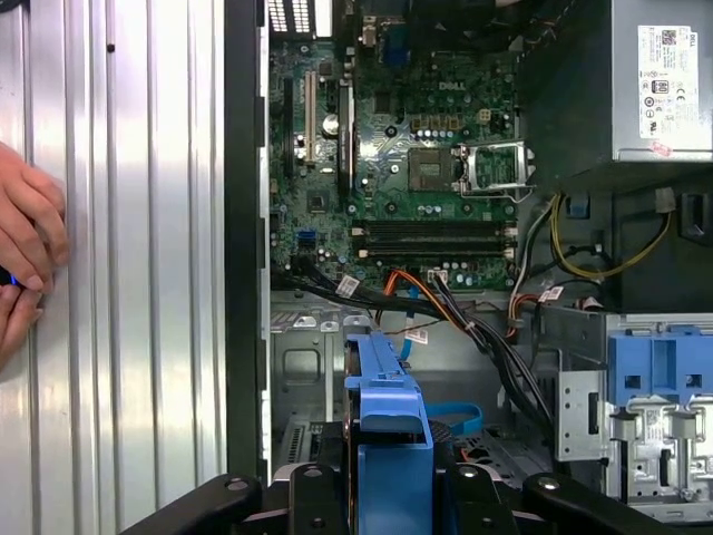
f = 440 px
viewer distance to the spot at pixel (406,461):
12cm
the spot at pixel (204,83) vs the spot at pixel (381,460) nearer:
the spot at pixel (381,460)
depth of the spot at pixel (682,341):
29cm
the spot at pixel (390,146) camera range:
44cm
